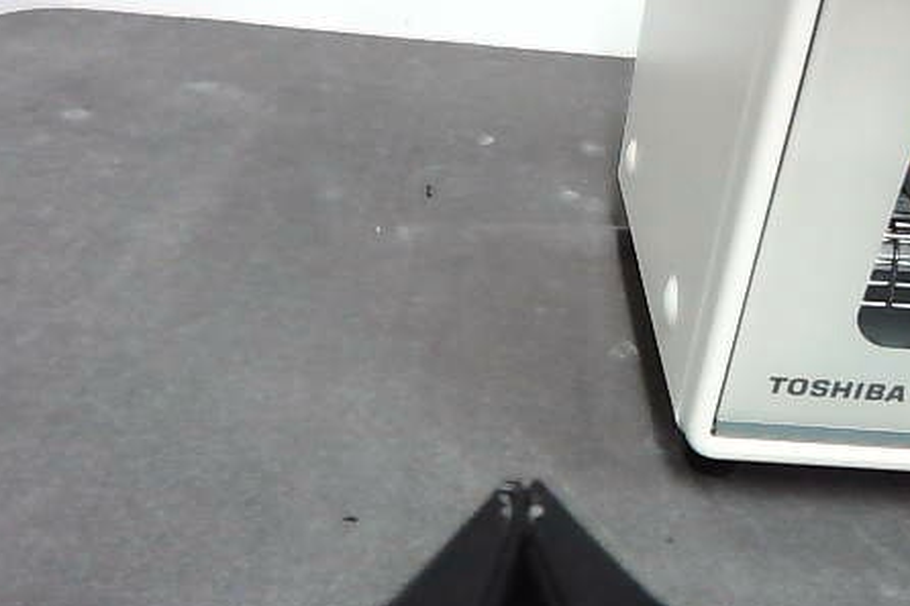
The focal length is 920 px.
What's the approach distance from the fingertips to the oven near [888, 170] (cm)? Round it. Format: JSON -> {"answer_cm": 12}
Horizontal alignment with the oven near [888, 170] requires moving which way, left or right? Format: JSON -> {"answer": "right"}
